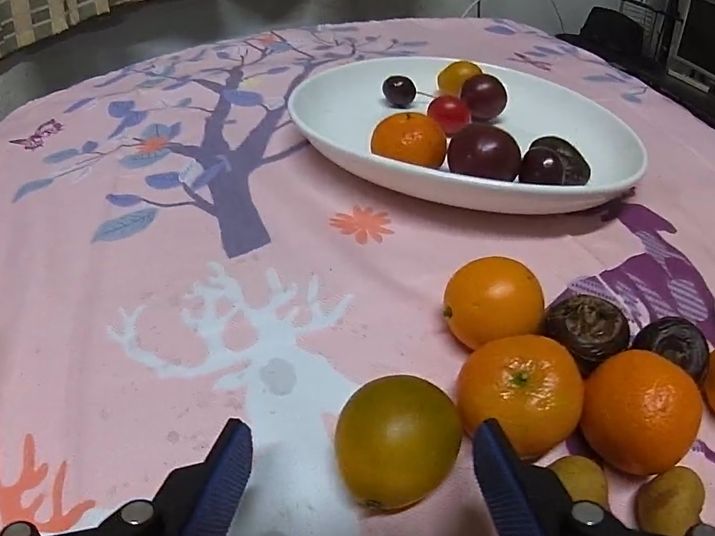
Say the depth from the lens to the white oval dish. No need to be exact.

305 mm

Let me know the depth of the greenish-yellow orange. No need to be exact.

115 mm

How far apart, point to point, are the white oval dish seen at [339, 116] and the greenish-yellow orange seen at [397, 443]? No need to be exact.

268 mm

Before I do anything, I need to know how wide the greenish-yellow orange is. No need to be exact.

39 mm

